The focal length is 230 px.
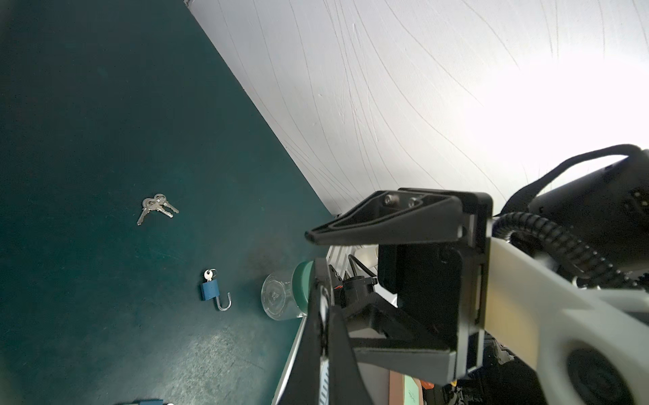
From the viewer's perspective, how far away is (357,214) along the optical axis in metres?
0.149

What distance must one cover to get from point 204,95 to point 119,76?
0.492ft

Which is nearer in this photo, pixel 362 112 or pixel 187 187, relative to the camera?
pixel 187 187

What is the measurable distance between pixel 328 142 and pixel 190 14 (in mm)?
451

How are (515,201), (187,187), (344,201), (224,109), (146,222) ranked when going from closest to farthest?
(515,201), (146,222), (187,187), (224,109), (344,201)

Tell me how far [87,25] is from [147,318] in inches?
16.95

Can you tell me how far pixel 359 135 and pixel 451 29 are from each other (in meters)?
0.289

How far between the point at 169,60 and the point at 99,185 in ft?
0.943

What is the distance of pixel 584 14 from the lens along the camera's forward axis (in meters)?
0.415

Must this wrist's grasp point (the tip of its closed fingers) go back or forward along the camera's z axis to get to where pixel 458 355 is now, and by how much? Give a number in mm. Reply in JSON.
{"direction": "forward", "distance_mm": 31}

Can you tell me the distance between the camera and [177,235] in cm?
35.3

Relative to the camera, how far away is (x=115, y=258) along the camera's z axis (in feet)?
0.939

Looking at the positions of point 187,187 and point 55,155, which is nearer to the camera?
point 55,155

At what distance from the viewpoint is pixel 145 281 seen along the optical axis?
0.301 metres

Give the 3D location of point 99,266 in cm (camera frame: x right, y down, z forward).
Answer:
(-26.4, 8.2, 27.3)

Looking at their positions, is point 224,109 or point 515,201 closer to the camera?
point 515,201

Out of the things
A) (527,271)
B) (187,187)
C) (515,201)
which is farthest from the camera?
(187,187)

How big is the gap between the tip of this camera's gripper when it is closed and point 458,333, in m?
0.083

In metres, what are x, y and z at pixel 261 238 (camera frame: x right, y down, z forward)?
(-0.124, 0.087, 0.480)

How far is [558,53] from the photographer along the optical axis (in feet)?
1.472

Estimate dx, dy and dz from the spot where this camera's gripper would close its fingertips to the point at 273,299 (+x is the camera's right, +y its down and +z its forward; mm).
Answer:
(-85, 130, 323)

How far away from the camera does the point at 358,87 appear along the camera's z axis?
58.4 cm

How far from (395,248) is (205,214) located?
349 millimetres

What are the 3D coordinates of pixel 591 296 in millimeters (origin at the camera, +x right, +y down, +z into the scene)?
(99, 35, 83)

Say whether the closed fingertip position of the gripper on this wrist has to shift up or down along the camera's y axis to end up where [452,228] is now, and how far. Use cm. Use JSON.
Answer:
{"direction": "up", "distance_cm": 3.4}

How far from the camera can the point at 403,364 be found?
121 millimetres

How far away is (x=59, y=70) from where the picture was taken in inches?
12.23
